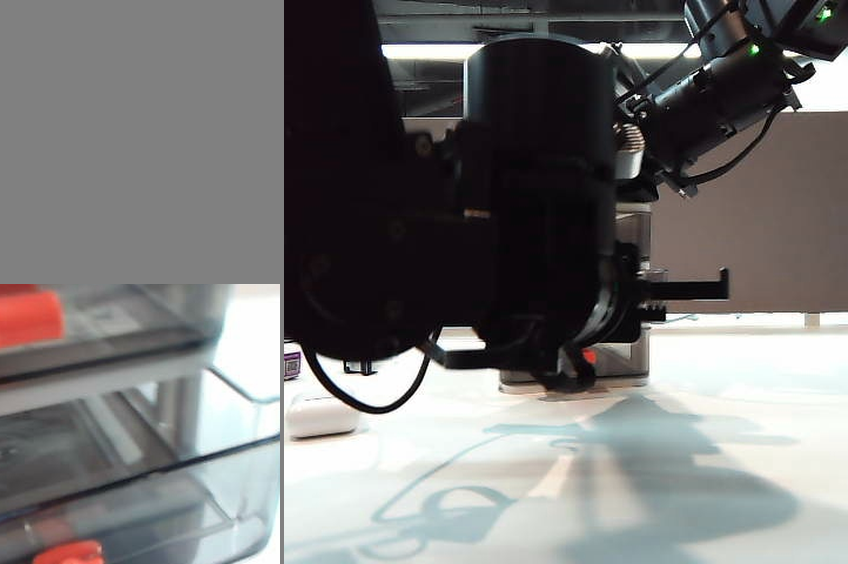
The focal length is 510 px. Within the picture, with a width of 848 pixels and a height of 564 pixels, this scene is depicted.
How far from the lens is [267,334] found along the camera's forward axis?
41.5 cm

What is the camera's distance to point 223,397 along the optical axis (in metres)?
0.328

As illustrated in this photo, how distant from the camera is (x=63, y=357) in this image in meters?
0.136

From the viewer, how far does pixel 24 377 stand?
0.448ft

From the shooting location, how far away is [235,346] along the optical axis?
39.5 centimetres
